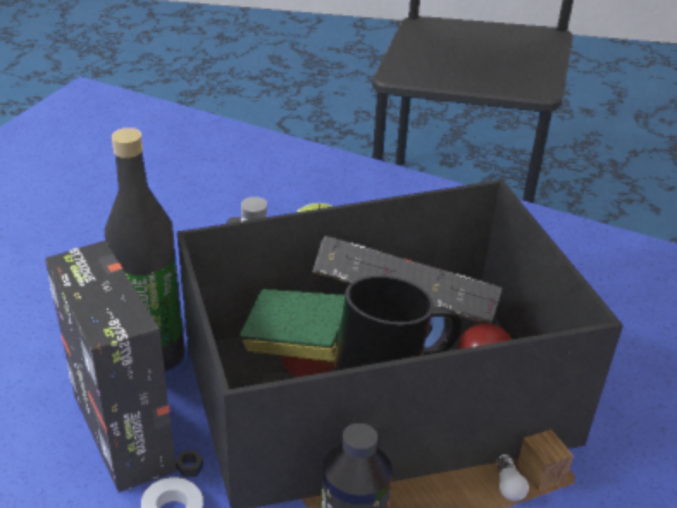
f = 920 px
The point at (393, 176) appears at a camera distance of 141.9 centimeters.
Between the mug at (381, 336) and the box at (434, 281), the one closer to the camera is the mug.
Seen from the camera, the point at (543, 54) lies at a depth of 241.5 centimeters.
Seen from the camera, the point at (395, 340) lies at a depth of 87.9 centimeters.
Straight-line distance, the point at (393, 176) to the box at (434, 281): 42.8 centimeters.
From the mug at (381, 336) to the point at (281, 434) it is 13.2 centimeters.
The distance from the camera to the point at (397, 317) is 95.9 centimeters.
